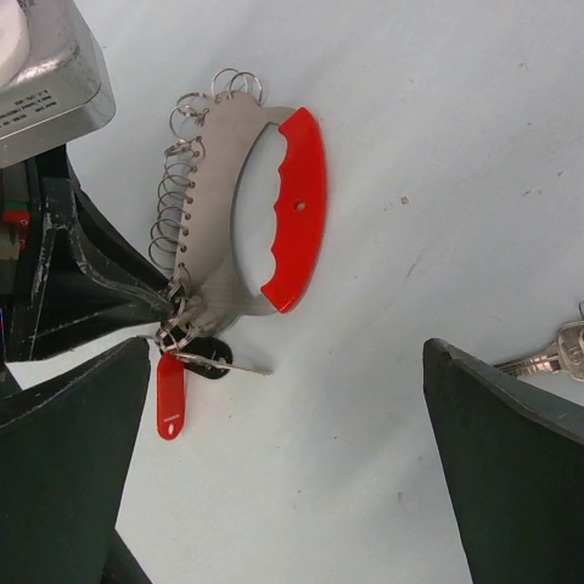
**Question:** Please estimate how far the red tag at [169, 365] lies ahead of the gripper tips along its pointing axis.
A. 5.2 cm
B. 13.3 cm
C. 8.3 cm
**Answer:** A. 5.2 cm

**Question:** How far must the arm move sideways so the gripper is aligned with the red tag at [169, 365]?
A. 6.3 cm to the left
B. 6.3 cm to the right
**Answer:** A. 6.3 cm to the left

